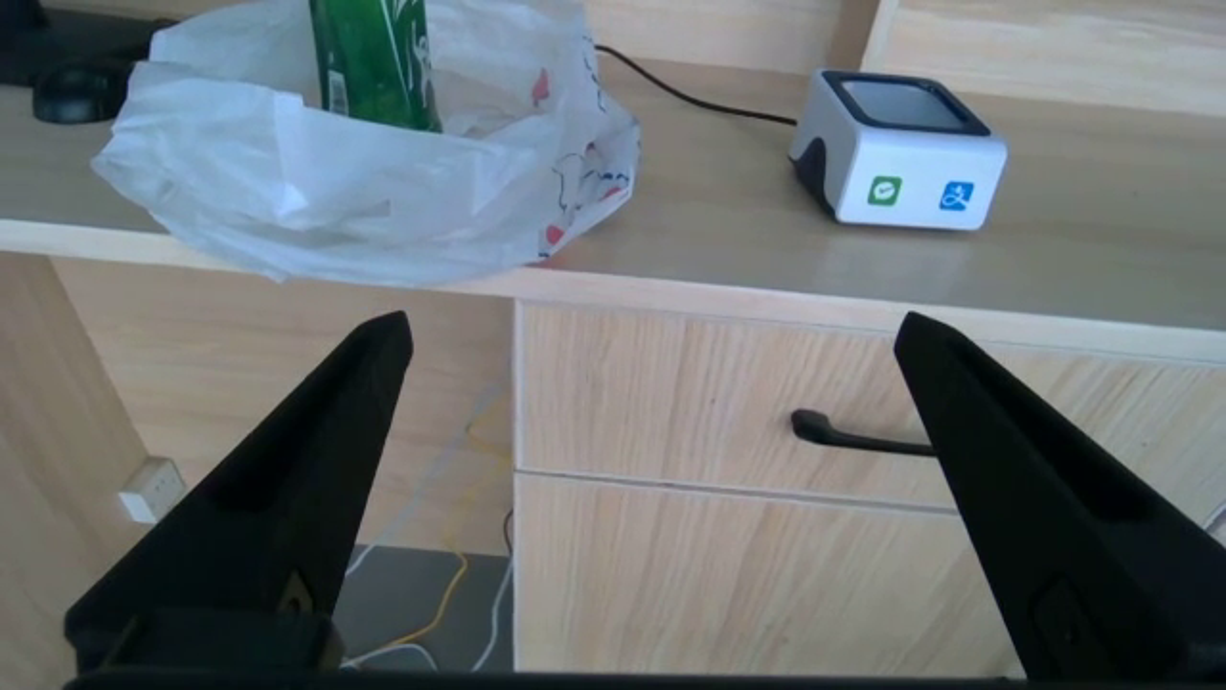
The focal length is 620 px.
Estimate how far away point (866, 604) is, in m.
0.49
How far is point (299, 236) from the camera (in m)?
0.27
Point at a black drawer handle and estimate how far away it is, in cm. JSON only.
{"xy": [815, 430], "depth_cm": 36.3}
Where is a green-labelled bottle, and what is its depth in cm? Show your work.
Pixel: (372, 45)
Opposite edges: (321, 73), (429, 59)
Apparent span = √((429 − 321)² + (73 − 59)²) = 109 px
True span ≈ 6.1 cm
Depth = focal length × true span ÷ apparent span = 620 × 6.1 ÷ 109 = 34.7 cm
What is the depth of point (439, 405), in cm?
96.2
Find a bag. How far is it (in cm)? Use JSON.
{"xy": [309, 192], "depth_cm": 20.3}
